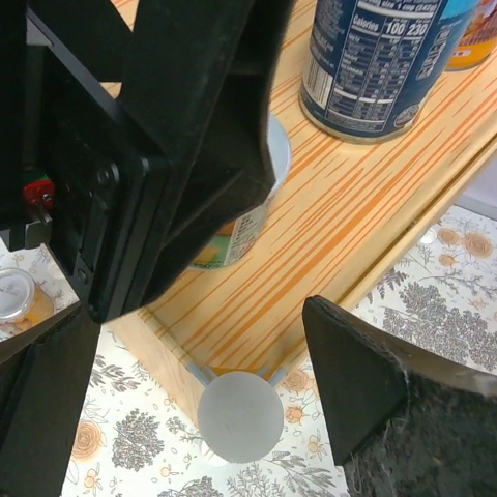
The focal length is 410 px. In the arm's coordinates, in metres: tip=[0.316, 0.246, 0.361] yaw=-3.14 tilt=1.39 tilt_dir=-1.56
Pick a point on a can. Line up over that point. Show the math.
Can: pixel (381, 52)
Spot straight below the gripper: (202, 303)
Gap right in the picture ≈ 0.093 m
Gap up in the picture ≈ 0.139 m
Picture right, in the arm's axes = (cos(yaw), sin(yaw)) = (cos(-3.14), sin(-3.14)) = (-1.000, -0.002)
Picture up, in the arm's axes = (-sin(yaw), cos(yaw)) = (0.002, -1.000)
Move = gap right × picture right + gap up × picture up = 0.093 × (-1.000, -0.002) + 0.139 × (0.002, -1.000) = (-0.093, -0.139) m
Target = tip + move = (0.316, 0.246) + (-0.093, -0.139) = (0.223, 0.107) m
Distance to move = √((-0.093)² + (-0.139)²) = 0.167 m
Lined up to begin with (within 0.02 m)? 0.167 ≥ 0.02, so no
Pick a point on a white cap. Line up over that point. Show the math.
White cap: pixel (6, 295)
Spot straight below the gripper: (202, 303)
Gap right in the picture ≈ -0.228 m
Gap up in the picture ≈ 0.123 m
Picture right, in the arm's axes = (cos(yaw), sin(yaw)) = (cos(-3.14), sin(-3.14)) = (-1.000, -0.002)
Picture up, in the arm's axes = (-sin(yaw), cos(yaw)) = (0.002, -1.000)
Move = gap right × picture right + gap up × picture up = -0.228 × (-1.000, -0.002) + 0.123 × (0.002, -1.000) = (0.228, -0.123) m
Target = tip + move = (0.316, 0.246) + (0.228, -0.123) = (0.544, 0.123) m
Distance to move = √(0.228² + (-0.123)²) = 0.259 m
Lined up to begin with (within 0.02 m)? 0.259 ≥ 0.02, so no
